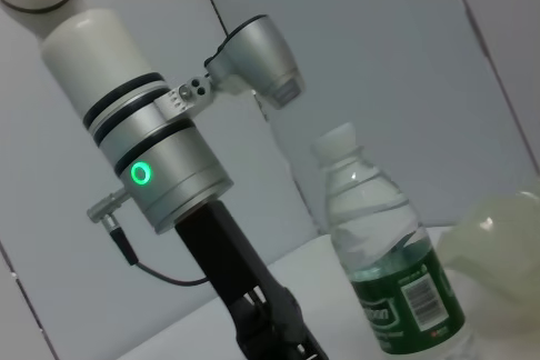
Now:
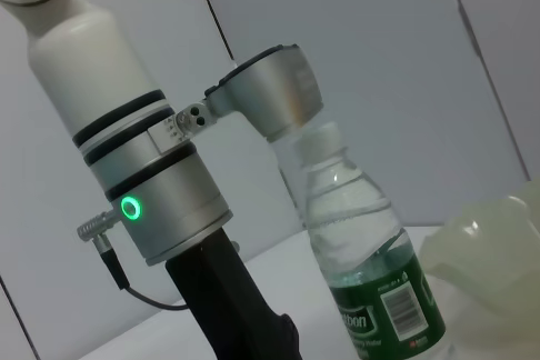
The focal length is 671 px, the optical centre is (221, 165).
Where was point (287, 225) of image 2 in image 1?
[303, 233]
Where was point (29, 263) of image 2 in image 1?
[51, 275]
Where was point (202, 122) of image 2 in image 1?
moved
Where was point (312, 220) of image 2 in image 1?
[332, 218]
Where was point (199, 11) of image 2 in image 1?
[209, 23]
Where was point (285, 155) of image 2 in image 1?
[299, 159]
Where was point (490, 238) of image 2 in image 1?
[505, 232]
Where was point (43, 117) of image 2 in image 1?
[61, 131]
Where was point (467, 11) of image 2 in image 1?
[473, 13]
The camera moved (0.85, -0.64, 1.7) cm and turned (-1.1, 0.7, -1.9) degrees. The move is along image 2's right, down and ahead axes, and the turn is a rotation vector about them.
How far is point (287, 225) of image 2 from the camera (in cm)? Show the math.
In image 1: (303, 233)
Lens distortion: small
Corrected for the turn = (303, 233) rotated by (1.1, -0.7, 1.9) degrees = (292, 222)
Shift in x = 292 - 287 = 5 px, too small to triangulate
Depth by eye: about 95.5 cm
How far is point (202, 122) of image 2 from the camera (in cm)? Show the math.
In image 1: it moved, so can't triangulate
Depth by eye: about 36.4 cm
